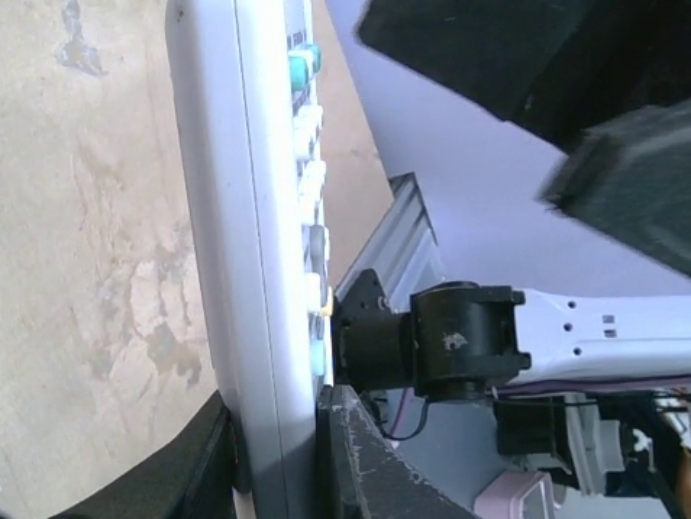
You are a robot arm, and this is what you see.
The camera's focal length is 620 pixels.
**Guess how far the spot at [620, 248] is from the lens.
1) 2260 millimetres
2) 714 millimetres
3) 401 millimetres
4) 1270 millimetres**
2) 714 millimetres

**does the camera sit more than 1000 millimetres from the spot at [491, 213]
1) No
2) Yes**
1) No

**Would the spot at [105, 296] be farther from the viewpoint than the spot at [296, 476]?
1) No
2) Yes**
2) Yes

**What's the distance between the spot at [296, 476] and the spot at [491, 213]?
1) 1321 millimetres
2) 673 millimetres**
2) 673 millimetres

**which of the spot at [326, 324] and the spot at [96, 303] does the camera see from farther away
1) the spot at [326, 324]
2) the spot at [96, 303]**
2) the spot at [96, 303]

